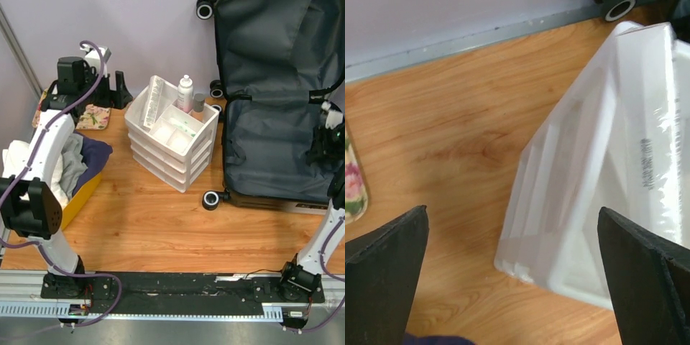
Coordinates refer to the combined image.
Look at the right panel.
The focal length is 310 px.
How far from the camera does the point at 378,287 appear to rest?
0.093 metres

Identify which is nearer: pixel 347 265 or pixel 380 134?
pixel 347 265

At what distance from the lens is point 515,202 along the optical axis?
0.392 metres

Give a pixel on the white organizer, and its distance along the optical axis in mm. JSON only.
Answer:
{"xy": [579, 201], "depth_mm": 172}

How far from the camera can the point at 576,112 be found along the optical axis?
244 mm

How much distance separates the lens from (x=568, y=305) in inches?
15.91

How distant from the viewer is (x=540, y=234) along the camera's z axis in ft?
0.730

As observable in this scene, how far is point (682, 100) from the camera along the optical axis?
23.3cm

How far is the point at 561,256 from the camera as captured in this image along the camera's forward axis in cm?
17.5

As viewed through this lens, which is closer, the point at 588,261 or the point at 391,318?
the point at 391,318

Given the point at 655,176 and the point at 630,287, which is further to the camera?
the point at 655,176

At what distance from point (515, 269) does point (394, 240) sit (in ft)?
0.594

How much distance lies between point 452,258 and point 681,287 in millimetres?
346

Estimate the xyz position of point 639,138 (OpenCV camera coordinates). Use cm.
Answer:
(6.7, -1.9, 17.1)

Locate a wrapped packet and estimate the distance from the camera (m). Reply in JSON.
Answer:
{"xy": [643, 129], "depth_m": 0.169}

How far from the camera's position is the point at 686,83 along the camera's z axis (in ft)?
0.706

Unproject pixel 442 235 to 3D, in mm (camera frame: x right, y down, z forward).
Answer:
(-94, 80, 393)

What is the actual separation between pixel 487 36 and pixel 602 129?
0.383m

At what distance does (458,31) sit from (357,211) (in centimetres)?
29.7
